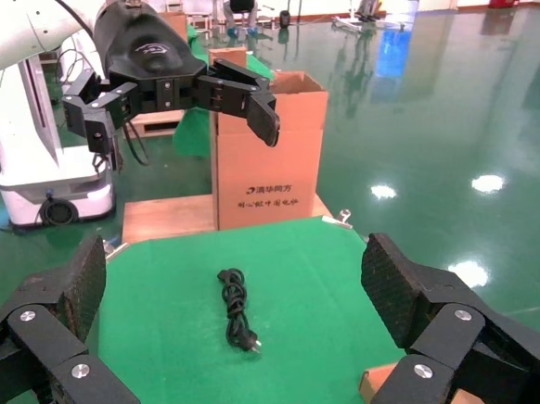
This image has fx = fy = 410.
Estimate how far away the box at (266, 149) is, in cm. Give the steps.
Physical span ~ 43.9 cm
Edges: (211, 151), (320, 148)
Span in the image = sqrt((320 - 211)**2 + (151 - 148)**2) = 109 px
Distance = focal length * physical span / span in the image = 410 * 43.9 / 109 = 165.1 cm
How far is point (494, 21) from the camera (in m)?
5.355
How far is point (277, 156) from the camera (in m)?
1.635
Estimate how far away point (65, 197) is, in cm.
234.8
